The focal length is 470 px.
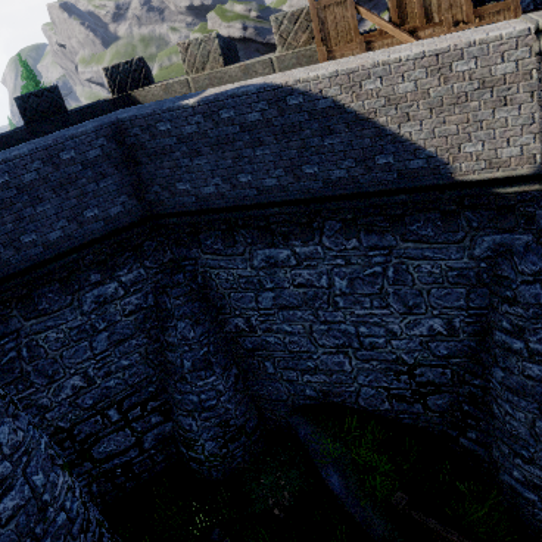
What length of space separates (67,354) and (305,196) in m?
7.54

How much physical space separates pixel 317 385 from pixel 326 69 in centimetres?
871

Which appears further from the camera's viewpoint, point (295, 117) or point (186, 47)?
point (186, 47)

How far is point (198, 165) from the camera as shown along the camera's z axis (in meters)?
10.5

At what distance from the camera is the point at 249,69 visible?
42.0 ft

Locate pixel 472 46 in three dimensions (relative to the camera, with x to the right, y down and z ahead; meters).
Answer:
(3.36, -3.80, 7.92)

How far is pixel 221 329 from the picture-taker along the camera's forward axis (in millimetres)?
13696

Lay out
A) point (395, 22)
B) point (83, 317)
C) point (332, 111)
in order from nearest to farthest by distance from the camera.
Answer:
1. point (332, 111)
2. point (395, 22)
3. point (83, 317)

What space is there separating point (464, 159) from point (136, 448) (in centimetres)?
1190

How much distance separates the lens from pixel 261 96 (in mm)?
9201

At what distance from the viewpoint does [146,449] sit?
1481 centimetres

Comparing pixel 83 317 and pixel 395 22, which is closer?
pixel 395 22

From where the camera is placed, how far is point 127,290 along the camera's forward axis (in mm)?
12561

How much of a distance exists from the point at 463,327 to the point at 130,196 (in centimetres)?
833

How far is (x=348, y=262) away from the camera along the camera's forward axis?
11.5 m

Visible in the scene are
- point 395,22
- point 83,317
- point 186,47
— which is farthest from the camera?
point 186,47

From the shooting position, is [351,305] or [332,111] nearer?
[332,111]

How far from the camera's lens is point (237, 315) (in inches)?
527

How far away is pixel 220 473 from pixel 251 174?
8.91 meters

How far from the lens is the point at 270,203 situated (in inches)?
417

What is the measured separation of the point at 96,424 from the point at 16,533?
4149mm

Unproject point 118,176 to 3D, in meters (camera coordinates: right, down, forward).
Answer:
(-3.68, -2.28, 10.79)

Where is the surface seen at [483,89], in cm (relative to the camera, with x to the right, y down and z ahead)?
(364, -317, 827)
